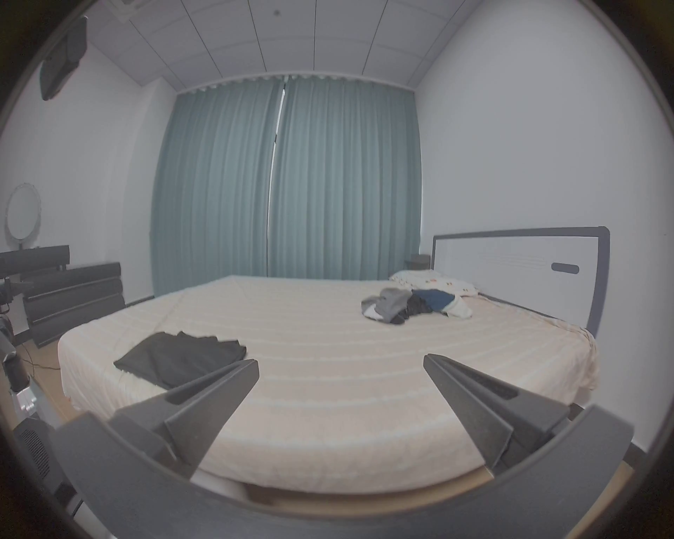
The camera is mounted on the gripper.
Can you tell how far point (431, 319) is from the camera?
Point (431, 319) has a depth from the camera of 71.2 centimetres.
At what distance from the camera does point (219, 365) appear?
The distance between the lens and point (219, 365) is 34.4 centimetres.
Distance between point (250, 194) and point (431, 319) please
Measured point to point, point (250, 194) and point (431, 319) are 192.1 centimetres apart.
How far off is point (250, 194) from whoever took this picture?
Point (250, 194) sits 170.7 centimetres from the camera.
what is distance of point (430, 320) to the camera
From the lens, point (430, 320) is about 70.5 centimetres away.
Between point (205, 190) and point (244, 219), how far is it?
The segment joining point (244, 219) and point (205, 190) has a length of 60.8 centimetres.
